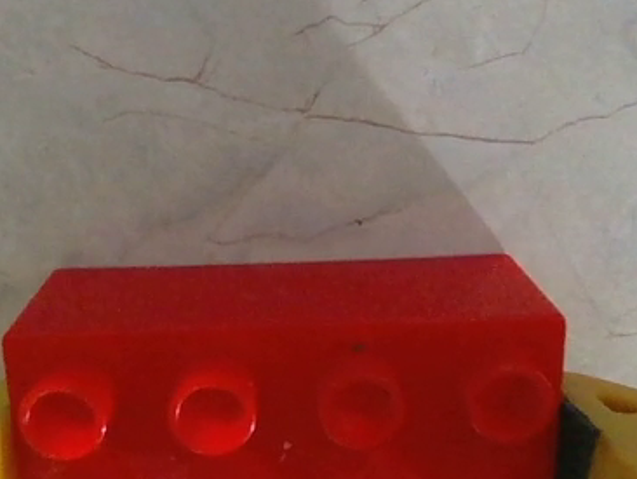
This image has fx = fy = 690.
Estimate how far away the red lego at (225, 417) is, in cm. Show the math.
Actual size: about 5.9 cm
Opposite edges: (17, 424), (558, 407)
Apparent size = sqrt((558 - 17)^2 + (424 - 407)^2) = 541 px
Distance from the camera = focal length * actual size / apparent size = 690 * 5.9 / 541 = 7.5 cm
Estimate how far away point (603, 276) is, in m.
0.10
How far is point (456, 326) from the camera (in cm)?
7.5
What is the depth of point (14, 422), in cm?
7.7
